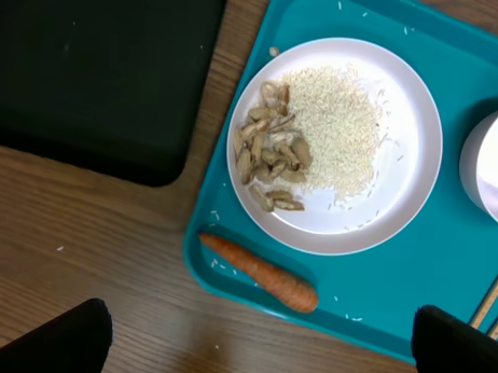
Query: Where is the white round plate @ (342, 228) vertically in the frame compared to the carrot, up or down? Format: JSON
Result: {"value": "up"}
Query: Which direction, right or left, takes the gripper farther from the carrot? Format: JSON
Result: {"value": "left"}
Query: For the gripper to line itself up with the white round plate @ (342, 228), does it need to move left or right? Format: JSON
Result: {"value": "right"}
